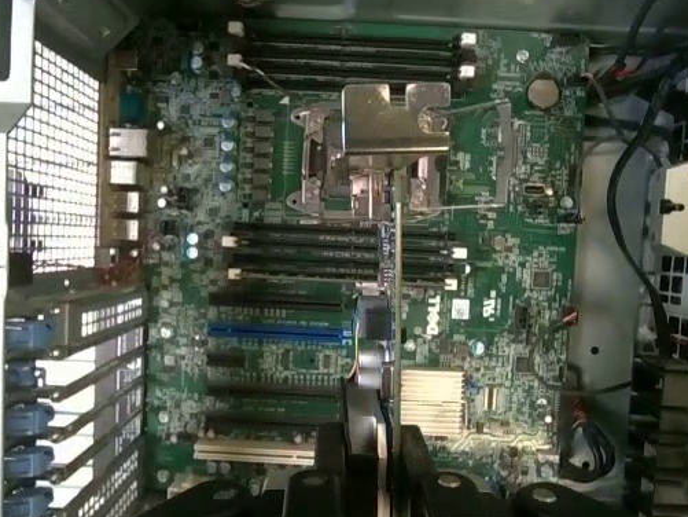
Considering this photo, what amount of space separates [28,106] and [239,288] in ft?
0.56

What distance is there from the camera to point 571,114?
0.36m

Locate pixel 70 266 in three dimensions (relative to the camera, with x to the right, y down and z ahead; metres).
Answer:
(-0.150, 0.004, 0.291)

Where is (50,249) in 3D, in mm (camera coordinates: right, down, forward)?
(-148, -5, 267)

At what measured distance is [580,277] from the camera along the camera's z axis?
0.37 m

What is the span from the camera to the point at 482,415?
1.191ft

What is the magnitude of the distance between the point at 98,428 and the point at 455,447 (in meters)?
0.23

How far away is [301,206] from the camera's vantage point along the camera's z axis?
357 millimetres

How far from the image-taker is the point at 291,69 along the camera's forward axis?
0.35 meters

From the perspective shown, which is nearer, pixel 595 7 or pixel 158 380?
pixel 595 7

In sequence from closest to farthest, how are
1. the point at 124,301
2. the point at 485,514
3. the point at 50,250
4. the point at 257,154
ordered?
the point at 485,514, the point at 50,250, the point at 124,301, the point at 257,154

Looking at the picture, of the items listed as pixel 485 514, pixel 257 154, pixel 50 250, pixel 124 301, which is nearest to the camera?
pixel 485 514

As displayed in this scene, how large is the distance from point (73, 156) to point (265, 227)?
0.395ft

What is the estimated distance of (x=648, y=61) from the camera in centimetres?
36.6

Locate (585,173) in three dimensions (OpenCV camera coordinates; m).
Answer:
(0.160, -0.056, 0.363)

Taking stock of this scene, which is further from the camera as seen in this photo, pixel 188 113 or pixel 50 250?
pixel 188 113

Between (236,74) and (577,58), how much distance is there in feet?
0.73

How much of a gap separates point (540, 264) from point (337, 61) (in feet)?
0.62

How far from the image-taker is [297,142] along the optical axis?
357 mm

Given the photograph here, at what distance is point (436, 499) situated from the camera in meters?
0.10

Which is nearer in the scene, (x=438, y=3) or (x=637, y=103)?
(x=438, y=3)

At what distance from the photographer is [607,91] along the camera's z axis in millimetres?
360

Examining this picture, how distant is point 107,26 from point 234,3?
0.280 ft
